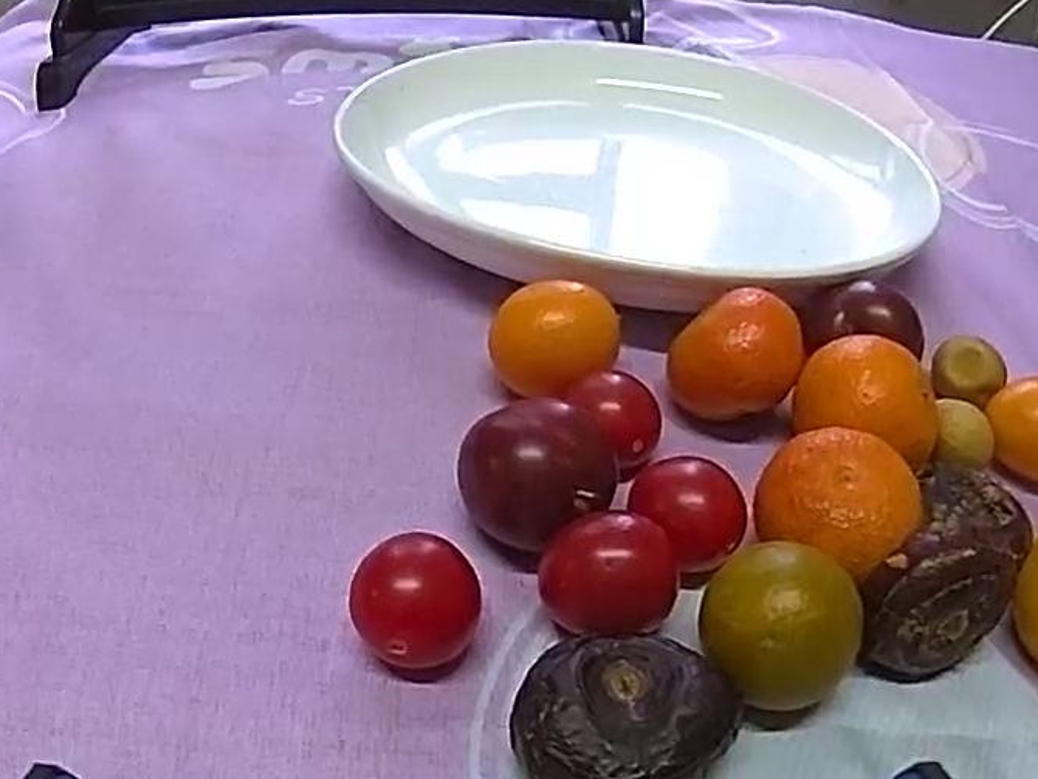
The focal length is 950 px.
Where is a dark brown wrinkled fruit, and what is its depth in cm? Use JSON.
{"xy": [615, 731], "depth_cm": 18.7}
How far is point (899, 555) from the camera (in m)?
0.208
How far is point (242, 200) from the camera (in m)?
0.381
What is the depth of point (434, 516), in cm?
25.5
